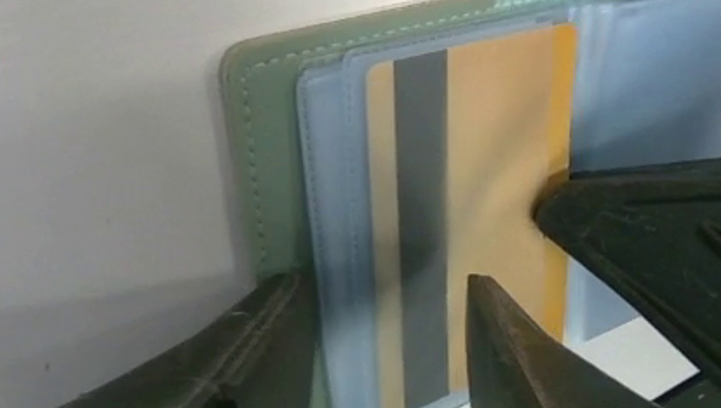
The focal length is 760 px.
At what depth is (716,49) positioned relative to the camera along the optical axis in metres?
0.196

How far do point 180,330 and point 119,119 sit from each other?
4.4 centimetres

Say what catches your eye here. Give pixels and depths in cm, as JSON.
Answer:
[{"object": "tan-brown card", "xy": [505, 176], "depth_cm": 17.1}]

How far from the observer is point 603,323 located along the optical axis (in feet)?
0.743

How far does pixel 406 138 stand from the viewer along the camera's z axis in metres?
0.153

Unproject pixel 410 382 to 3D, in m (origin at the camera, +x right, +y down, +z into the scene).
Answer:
(0.012, 0.044, 0.185)

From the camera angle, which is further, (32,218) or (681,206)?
(681,206)

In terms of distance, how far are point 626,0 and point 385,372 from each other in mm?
103

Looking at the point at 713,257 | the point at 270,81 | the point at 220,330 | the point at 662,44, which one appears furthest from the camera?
the point at 662,44

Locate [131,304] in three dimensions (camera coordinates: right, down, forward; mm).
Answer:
(-40, 18, 135)

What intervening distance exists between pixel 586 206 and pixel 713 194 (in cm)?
2.7

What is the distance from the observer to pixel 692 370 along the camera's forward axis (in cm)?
28.8

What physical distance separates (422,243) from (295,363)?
0.047 metres

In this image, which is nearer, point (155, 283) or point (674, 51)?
point (155, 283)

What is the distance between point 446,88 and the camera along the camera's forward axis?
15.2cm

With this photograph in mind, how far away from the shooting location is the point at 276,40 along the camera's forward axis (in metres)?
0.130

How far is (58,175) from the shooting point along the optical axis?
0.390ft

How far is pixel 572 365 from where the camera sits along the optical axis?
0.094 metres
